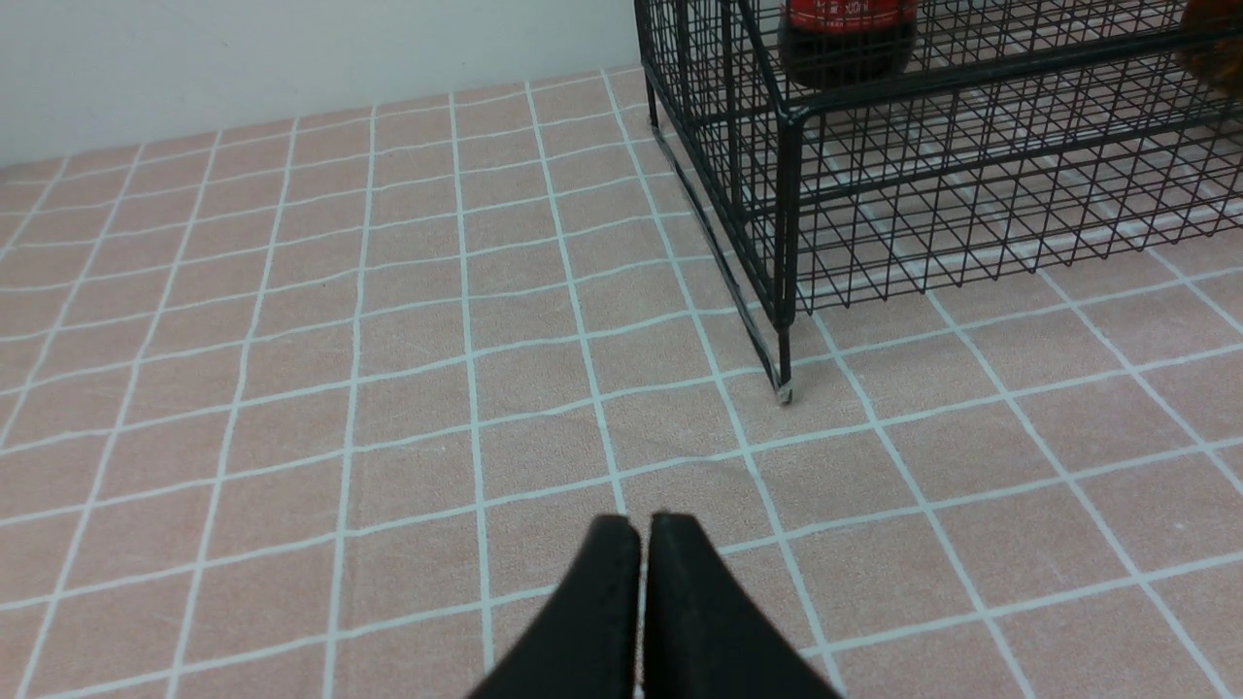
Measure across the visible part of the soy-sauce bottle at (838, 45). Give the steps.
Actual span ≈ 6.5 cm
Edges: (778, 45), (914, 45)
Apparent span = 914 − 778 = 136 px
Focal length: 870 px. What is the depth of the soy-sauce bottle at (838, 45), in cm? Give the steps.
Distance from the camera = focal length × actual span / apparent span = 870 × 6.5 / 136 = 41.6 cm
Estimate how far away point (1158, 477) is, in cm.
28.7
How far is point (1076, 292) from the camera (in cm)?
35.9
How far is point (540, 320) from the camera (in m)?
0.385
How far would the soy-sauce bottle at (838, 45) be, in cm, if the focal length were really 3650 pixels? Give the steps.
Distance from the camera = focal length × actual span / apparent span = 3650 × 6.5 / 136 = 174.4 cm
